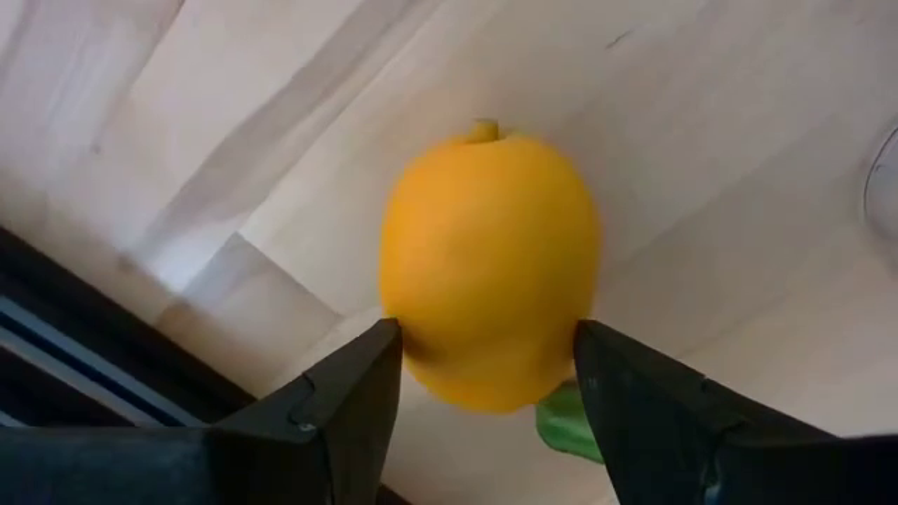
### how far the round yellow toy lemon near (491, 243) from gripper fingers
2.4 cm

